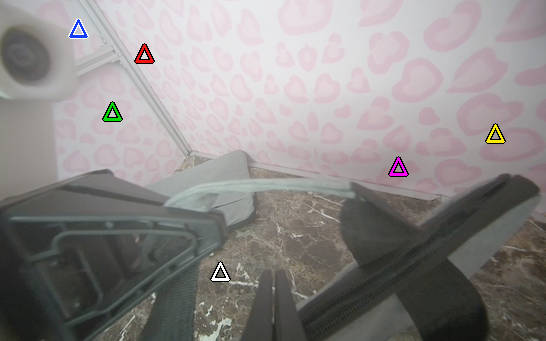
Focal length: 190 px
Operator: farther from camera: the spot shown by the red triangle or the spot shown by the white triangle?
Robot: spot shown by the red triangle
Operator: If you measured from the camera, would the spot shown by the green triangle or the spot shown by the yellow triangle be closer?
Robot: spot shown by the yellow triangle
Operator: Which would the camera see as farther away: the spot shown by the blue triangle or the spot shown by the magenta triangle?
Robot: spot shown by the blue triangle
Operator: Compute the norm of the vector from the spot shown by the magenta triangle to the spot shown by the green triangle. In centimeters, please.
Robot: 86.3
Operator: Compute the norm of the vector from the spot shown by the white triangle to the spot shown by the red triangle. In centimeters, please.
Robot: 63.7
